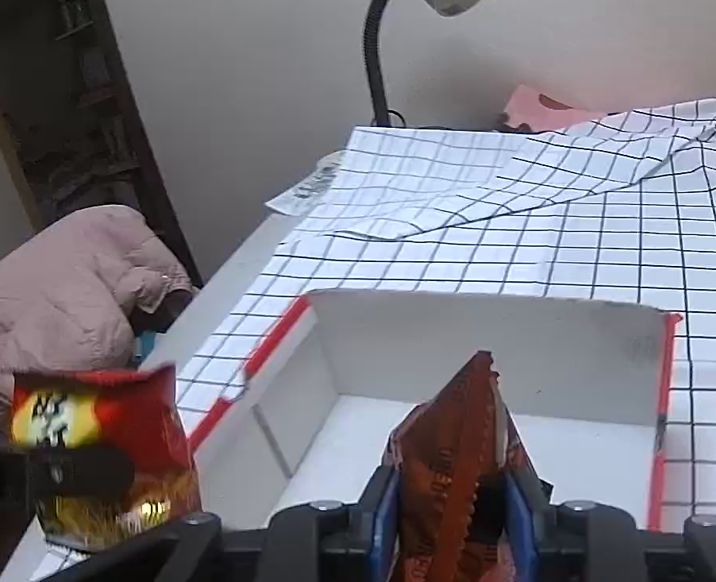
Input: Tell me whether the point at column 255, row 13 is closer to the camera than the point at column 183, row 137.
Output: yes
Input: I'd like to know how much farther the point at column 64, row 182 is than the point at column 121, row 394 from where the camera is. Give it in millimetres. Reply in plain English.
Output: In this image, the point at column 64, row 182 is behind the point at column 121, row 394 by roughly 3110 millimeters.
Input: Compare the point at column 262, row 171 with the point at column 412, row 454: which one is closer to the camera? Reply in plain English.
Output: Of the two, the point at column 262, row 171 and the point at column 412, row 454, the one nearest the camera is the point at column 412, row 454.
